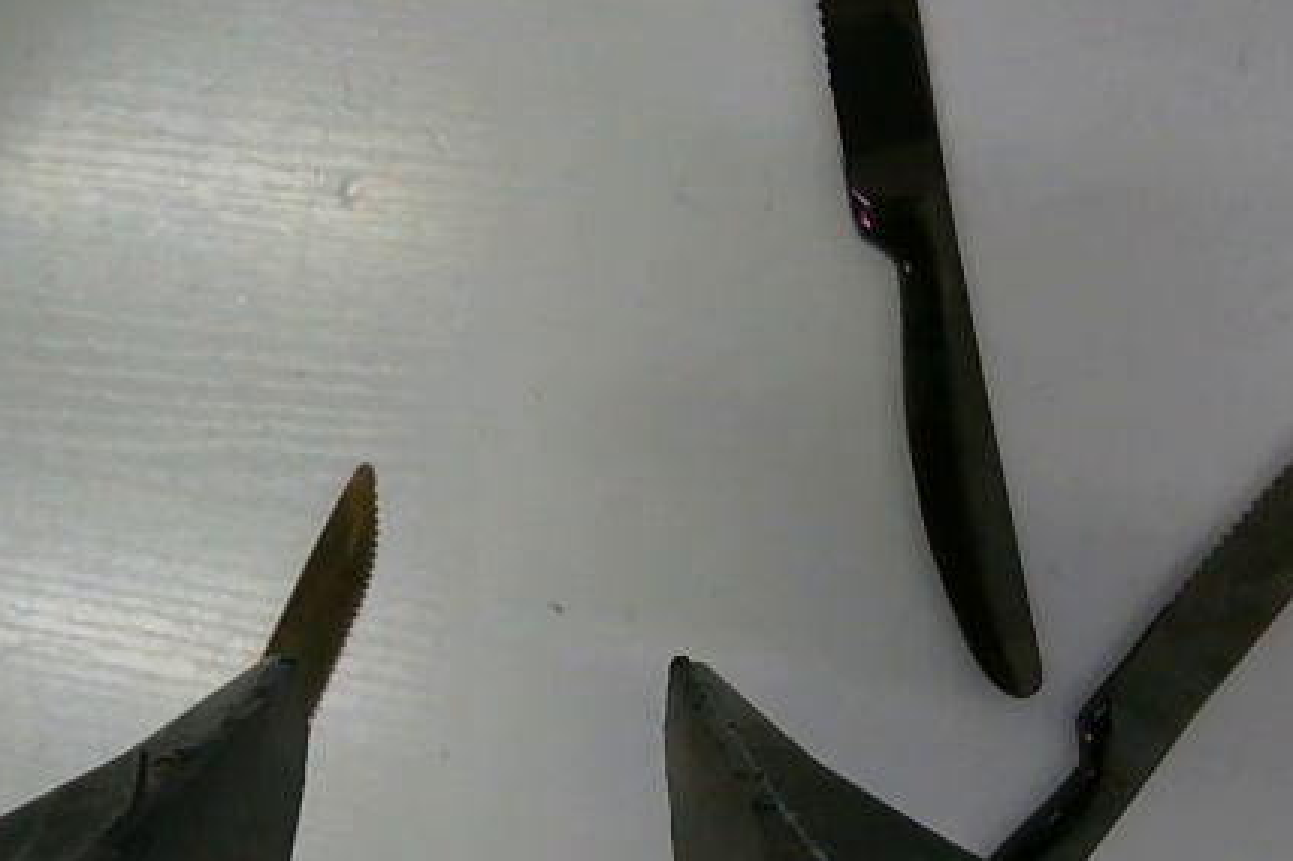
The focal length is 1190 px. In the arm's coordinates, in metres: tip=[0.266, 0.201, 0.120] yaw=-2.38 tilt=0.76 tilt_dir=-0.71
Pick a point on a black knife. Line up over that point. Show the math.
Black knife: at (1288, 533)
Going straight down, the gripper lands at: (553, 569)
Offset right in the picture ≈ 0.152 m
Offset up in the picture ≈ 0.009 m
Picture right, in the arm's axes = (cos(yaw), sin(yaw)) = (cos(-2.38), sin(-2.38)) = (-0.724, -0.690)
Picture up, in the arm's axes = (-sin(yaw), cos(yaw)) = (0.690, -0.724)
Move = offset right · picture right + offset up · picture up = 0.152 · (-0.724, -0.690) + 0.009 · (0.690, -0.724) = (-0.104, -0.111) m
Target = tip + move = (0.266, 0.201) + (-0.104, -0.111) = (0.162, 0.090) m
Length of the move = √((-0.104)² + (-0.111)²) = 0.152 m
Already lined up (within 0.02 m)? 0.152 ≥ 0.02, so no
